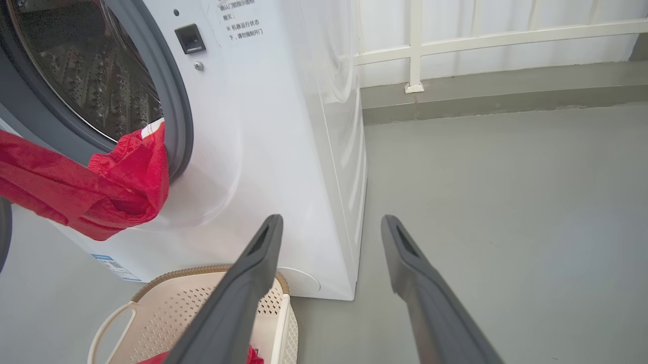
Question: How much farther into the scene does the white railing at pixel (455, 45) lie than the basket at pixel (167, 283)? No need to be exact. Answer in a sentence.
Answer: I'd say 519 millimetres.

